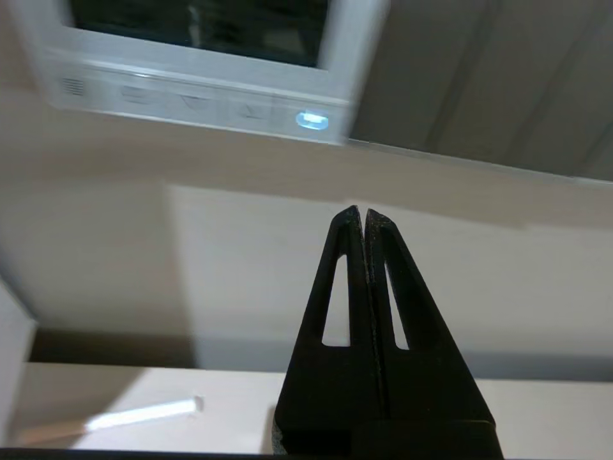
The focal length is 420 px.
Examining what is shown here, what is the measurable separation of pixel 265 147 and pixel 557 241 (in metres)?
0.16

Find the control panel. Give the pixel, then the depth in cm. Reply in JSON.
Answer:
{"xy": [194, 39], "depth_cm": 11.2}

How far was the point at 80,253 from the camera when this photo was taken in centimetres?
21.1

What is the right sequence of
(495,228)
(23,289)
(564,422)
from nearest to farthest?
1. (495,228)
2. (23,289)
3. (564,422)

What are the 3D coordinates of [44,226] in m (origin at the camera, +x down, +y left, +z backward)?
(-0.002, 0.119, -0.195)

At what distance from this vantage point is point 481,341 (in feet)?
0.99

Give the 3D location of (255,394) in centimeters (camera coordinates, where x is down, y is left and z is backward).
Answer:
(10.0, 3.0, -25.2)

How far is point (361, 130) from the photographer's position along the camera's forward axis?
13.6 cm

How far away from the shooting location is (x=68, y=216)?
0.19 metres

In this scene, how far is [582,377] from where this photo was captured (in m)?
0.36

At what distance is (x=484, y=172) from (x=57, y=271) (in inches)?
8.52

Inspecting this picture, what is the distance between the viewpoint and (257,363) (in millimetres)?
320

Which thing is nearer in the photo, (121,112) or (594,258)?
(121,112)

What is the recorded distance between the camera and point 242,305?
0.833ft

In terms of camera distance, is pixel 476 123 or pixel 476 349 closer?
pixel 476 123

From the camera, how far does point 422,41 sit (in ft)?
0.38

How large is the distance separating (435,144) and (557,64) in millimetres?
42
